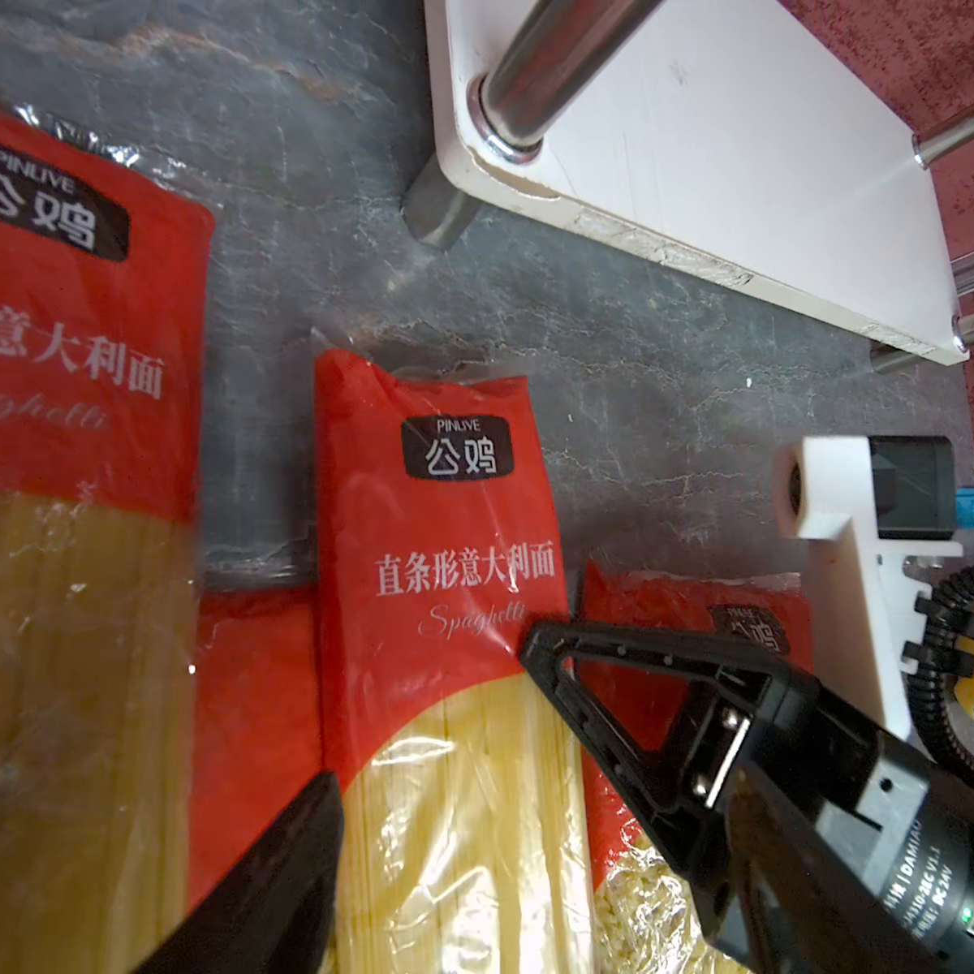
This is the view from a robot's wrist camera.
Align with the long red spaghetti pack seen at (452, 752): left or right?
Left, no doubt.

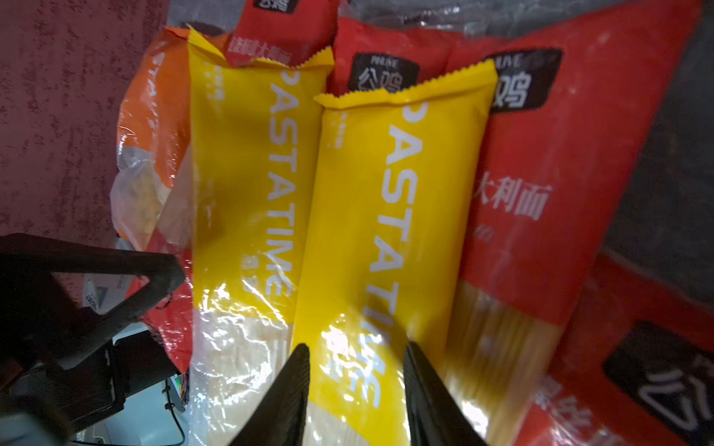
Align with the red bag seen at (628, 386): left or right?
Right, no doubt.

